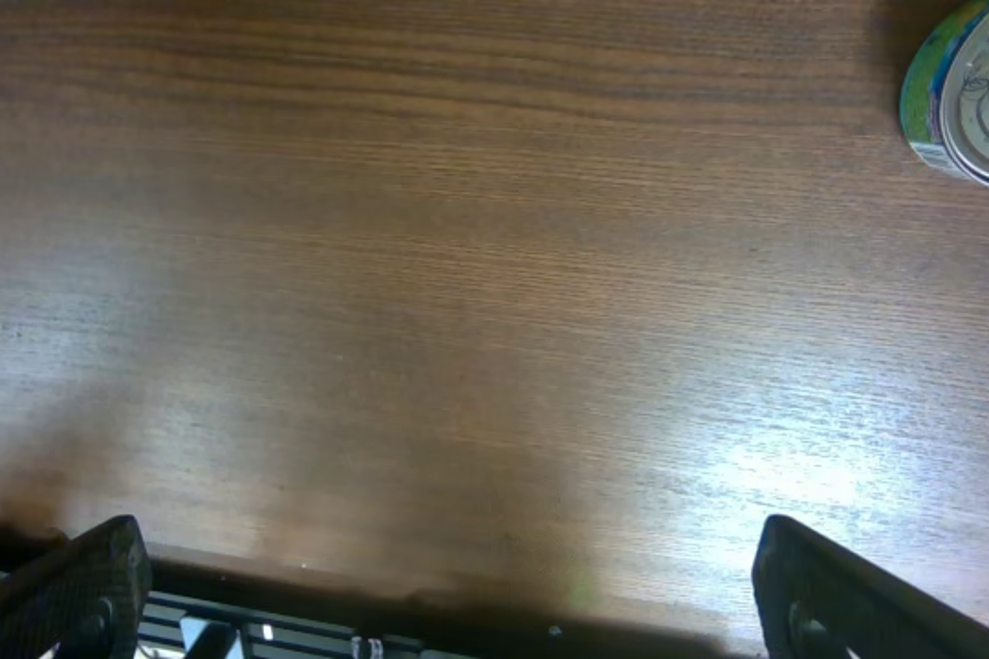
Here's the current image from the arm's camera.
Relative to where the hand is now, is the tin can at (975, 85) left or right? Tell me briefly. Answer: The answer is right.
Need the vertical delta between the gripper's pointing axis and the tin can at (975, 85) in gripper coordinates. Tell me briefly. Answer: Just 6 cm up.
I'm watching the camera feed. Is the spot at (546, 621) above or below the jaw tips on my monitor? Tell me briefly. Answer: The spot at (546, 621) appears below the jaw tips in the image.
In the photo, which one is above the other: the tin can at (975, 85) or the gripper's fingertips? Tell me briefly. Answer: The tin can at (975, 85) appears above the gripper's fingertips in the photo.
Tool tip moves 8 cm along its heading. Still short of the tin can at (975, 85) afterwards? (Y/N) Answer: Y
